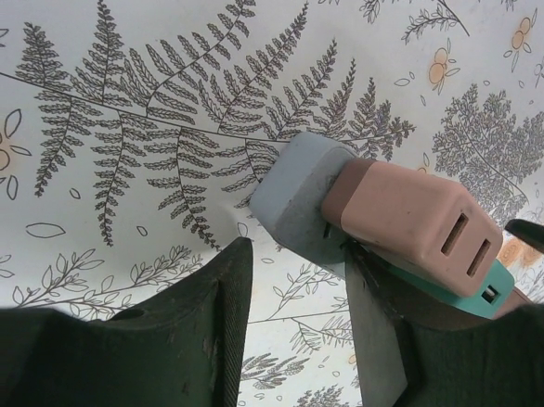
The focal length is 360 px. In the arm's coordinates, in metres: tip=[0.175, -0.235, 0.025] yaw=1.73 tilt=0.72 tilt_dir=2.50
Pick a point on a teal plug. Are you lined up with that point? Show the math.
Teal plug: pixel (496, 288)
Going straight down, the gripper lands at: (296, 246)
Gap right in the image ≈ 0.049 m
Gap up in the image ≈ -0.005 m
Image right, in the arm's axes = (cos(yaw), sin(yaw)) = (cos(1.73), sin(1.73)) = (-0.159, 0.987)
Image up, in the arm's axes = (-sin(yaw), cos(yaw)) = (-0.987, -0.159)
Move = gap right × image right + gap up × image up = 0.049 × (-0.159, 0.987) + (-0.005) × (-0.987, -0.159) = (-0.003, 0.049) m
Goal = tip + move = (0.175, -0.235) + (-0.003, 0.049) = (0.172, -0.186) m
Length of the move = √((-0.003)² + 0.049²) = 0.049 m
Lined up (within 0.02 m)? 0.049 ≥ 0.02, so no
